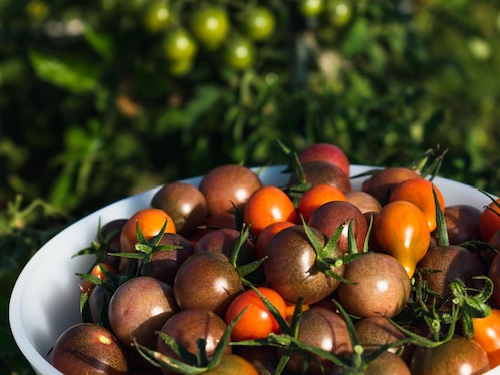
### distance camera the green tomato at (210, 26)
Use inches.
about 32.5 inches

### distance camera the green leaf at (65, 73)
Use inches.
about 35.2 inches

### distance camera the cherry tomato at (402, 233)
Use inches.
about 20.1 inches

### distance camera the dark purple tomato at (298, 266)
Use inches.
about 19.4 inches

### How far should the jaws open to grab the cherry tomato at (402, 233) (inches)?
about 1.0 inches

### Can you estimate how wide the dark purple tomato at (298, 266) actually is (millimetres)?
about 34 millimetres

